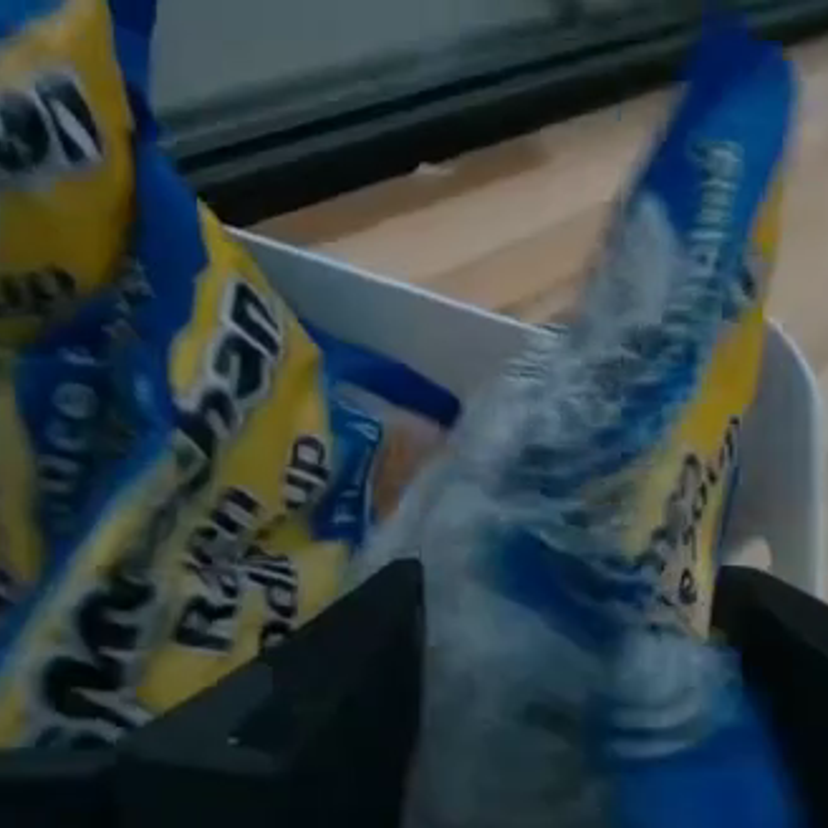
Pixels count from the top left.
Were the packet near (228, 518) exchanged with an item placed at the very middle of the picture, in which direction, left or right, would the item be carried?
Left.
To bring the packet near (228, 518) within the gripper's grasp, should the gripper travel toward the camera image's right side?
No.
